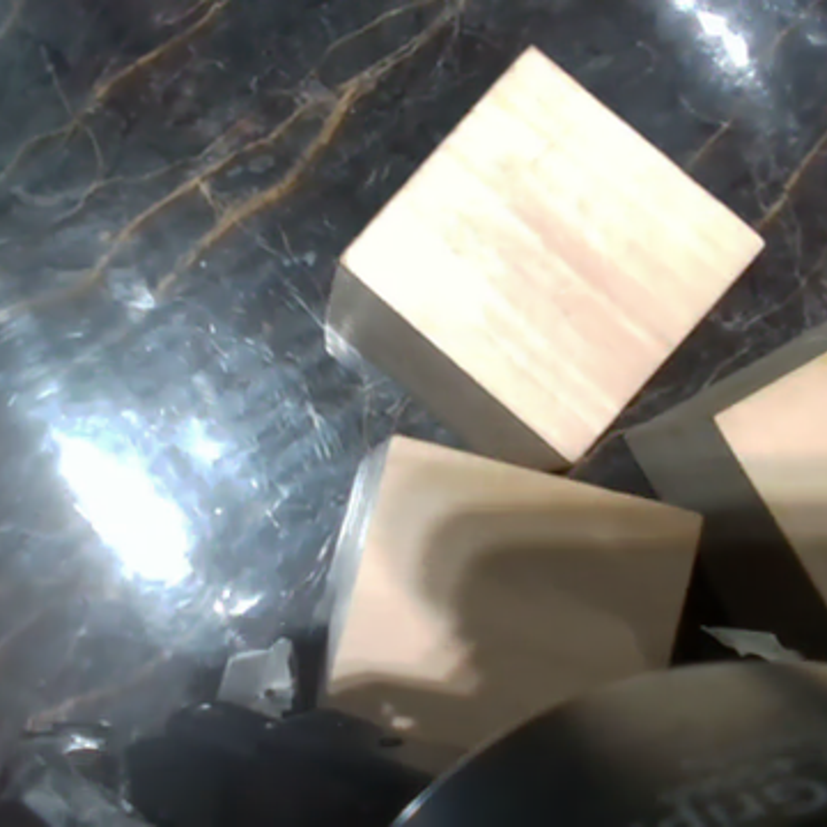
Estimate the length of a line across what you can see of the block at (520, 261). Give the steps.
Actual size: about 6.0 cm
Opposite edges: (417, 172), (649, 373)
Size in the image = sqrt((649 - 417)^2 + (373 - 172)^2) = 307 px
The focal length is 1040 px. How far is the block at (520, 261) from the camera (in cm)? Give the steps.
Distance from the camera = focal length * actual size / size in the image = 1040 * 6.0 / 307 = 20.3 cm
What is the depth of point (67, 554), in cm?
25.3
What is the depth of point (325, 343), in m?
0.26
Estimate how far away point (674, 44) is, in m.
0.27
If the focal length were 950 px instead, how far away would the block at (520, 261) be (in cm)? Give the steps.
Distance from the camera = focal length * actual size / size in the image = 950 * 6.0 / 307 = 18.6 cm
